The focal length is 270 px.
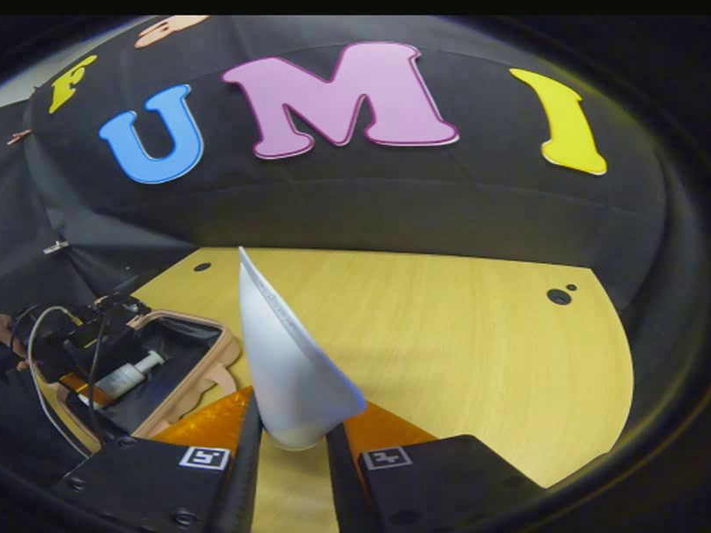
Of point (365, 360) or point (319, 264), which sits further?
point (319, 264)

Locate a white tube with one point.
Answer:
(287, 360)

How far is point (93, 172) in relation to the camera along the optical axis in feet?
1.208

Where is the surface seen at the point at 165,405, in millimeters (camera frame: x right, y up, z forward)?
(-211, -179, 201)

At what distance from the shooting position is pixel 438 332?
1.278 feet

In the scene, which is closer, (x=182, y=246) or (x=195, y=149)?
(x=195, y=149)

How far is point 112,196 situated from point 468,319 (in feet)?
2.917

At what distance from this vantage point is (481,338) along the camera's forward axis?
0.368 meters

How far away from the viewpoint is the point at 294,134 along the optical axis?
0.453 m

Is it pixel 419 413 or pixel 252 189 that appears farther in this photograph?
pixel 252 189

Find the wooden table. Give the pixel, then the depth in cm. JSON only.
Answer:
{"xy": [470, 360], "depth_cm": 33.6}

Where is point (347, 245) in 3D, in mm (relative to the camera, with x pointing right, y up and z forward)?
(-18, 57, 627)

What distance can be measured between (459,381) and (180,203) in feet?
2.488

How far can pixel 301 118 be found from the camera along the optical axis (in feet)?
1.386

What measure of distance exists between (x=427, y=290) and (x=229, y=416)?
17.17 inches

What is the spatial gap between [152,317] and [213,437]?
1.394 feet

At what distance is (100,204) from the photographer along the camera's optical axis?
43.6 centimetres

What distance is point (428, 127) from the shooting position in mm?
396

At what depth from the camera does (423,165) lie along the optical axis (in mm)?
457
